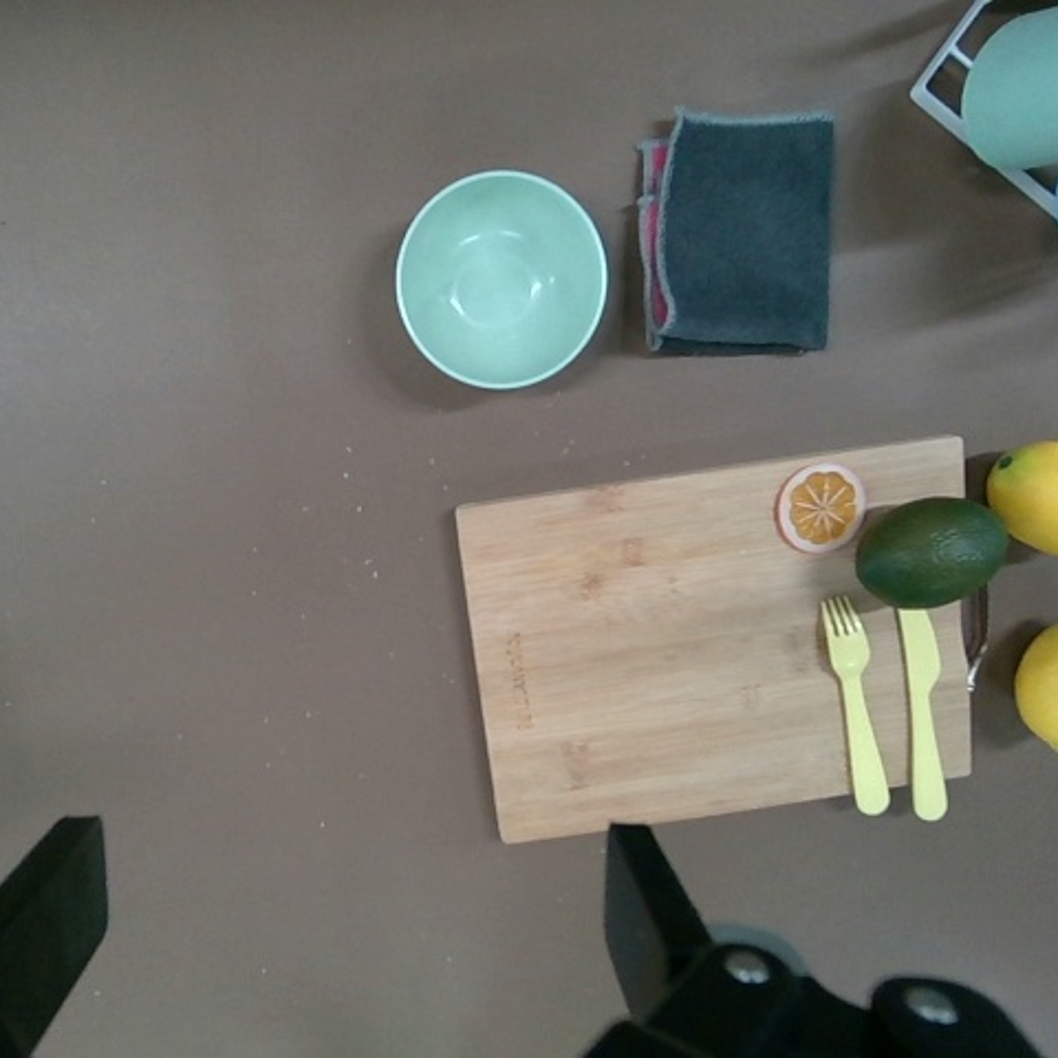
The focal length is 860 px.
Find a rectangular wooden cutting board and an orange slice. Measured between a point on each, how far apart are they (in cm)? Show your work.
Rectangular wooden cutting board: pixel (657, 684), depth ≈ 57.1 cm
Orange slice: pixel (823, 497), depth ≈ 54.5 cm
Difference across the image ≈ 15.9 cm
Depth difference = 57.1 - 54.5 = 2.6 cm
Straight-line distance = sqrt(difference across the image^2 + depth difference^2) = sqrt(15.9^2 + 2.6^2) = 16.1 cm
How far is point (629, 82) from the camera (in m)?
0.514
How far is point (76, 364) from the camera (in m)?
0.541
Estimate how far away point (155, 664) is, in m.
0.577
